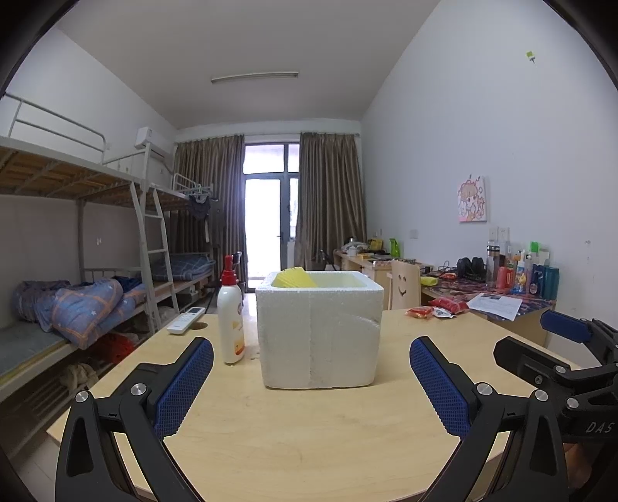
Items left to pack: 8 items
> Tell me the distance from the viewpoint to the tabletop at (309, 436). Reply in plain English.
From where the picture was taken, the tabletop at (309, 436) is about 23.7 centimeters away.
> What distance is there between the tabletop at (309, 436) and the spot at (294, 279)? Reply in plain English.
The direct distance between the tabletop at (309, 436) and the spot at (294, 279) works out to 26.3 centimeters.
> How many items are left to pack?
8 items
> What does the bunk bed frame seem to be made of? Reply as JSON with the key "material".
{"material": "metal"}
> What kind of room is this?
It looks like a dorm room with bunk beds and desks.
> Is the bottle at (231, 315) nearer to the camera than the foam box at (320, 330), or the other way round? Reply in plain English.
Measured from the camera, the closer of the foam box at (320, 330) and the bottle at (231, 315) is the foam box.
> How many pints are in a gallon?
8 pints
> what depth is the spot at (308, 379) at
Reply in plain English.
The spot at (308, 379) lies at roughly 33.4 centimeters from the camera.
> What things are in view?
There is a white foam box with something yellow in it, a white bottle with a red top, a bunk bed with bedding, curtains, a chair, cluttered desks and a picture on the wall.
